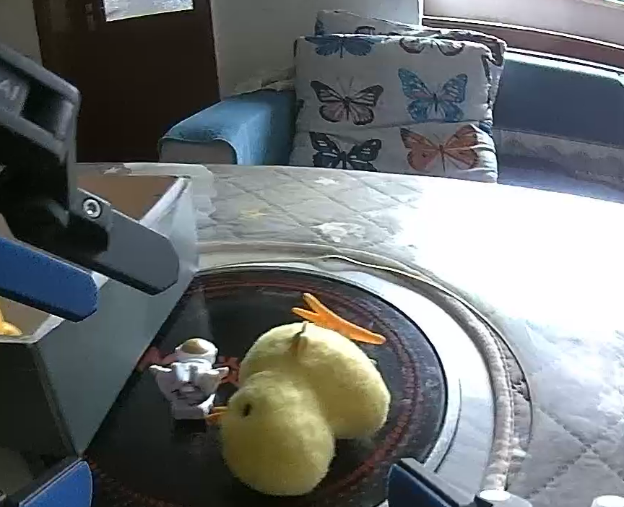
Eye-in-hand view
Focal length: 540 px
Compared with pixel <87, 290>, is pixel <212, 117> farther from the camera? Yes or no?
Yes.

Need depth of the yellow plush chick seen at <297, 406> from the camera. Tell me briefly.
Around 0.20 metres.

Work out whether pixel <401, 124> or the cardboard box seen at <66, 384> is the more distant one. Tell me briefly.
Farther: pixel <401, 124>

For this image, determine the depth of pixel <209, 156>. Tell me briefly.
Approximately 1.26 metres.

